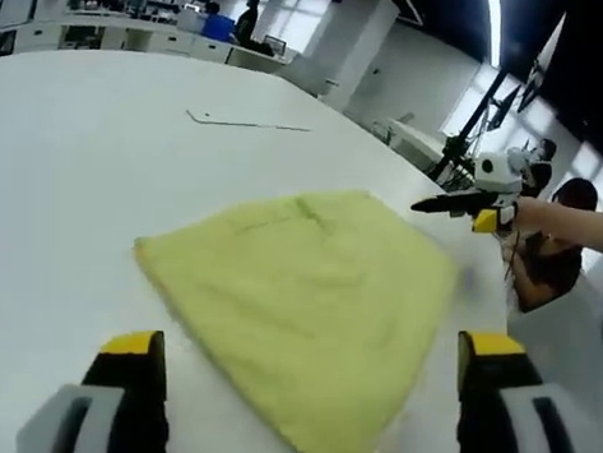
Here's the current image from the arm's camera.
Say which is nearer to the lens: point [195, 281] or point [105, 363].
Point [105, 363].
What is the depth value of point [249, 221]?
Approximately 250mm.
What depth does the camera see point [346, 193] at?
Approximately 390mm.
point [333, 135] vs point [389, 83], which is further away
Point [389, 83].
